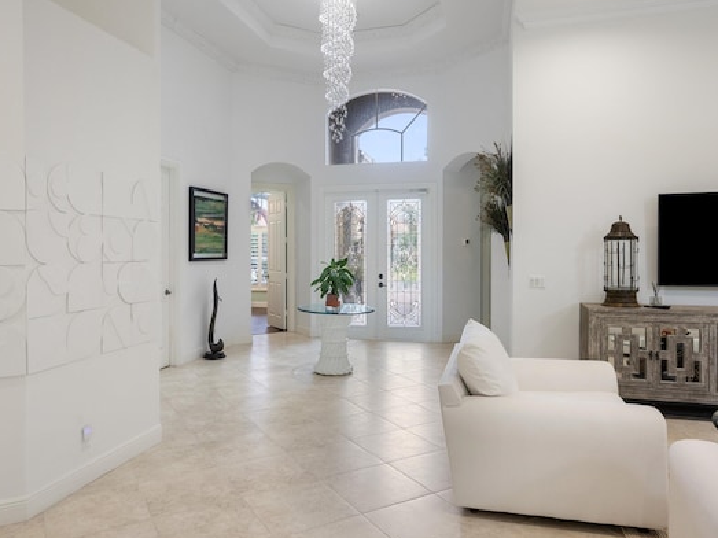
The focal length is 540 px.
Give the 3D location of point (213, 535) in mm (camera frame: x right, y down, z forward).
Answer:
(-682, 1249, 2480)

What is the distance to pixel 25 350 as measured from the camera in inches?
102

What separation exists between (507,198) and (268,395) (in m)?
2.91

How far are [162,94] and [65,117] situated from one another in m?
2.86

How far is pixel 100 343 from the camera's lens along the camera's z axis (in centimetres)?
307

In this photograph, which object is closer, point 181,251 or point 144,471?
point 144,471

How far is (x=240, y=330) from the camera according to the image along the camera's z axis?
7.25m

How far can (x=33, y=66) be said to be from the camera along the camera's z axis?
262cm

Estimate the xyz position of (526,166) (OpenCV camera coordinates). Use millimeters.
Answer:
(1476, -904, 4795)

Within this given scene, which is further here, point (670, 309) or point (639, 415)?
point (670, 309)

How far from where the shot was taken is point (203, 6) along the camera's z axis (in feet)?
17.9

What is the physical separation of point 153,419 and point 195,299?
109 inches

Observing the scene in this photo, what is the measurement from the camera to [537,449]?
2.51m

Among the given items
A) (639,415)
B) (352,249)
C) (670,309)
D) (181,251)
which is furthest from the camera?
(352,249)

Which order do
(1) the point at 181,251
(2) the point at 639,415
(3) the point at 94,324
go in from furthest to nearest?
(1) the point at 181,251 > (3) the point at 94,324 > (2) the point at 639,415

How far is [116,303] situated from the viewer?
10.5 feet

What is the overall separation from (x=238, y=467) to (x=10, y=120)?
228cm

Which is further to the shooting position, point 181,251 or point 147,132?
point 181,251

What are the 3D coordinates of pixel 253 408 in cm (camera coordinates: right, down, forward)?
(-89, 116, 444)

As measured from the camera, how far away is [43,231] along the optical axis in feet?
8.79

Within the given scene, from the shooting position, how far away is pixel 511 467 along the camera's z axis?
2.55 meters

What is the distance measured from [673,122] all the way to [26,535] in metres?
5.28

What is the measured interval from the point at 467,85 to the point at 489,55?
0.48 m
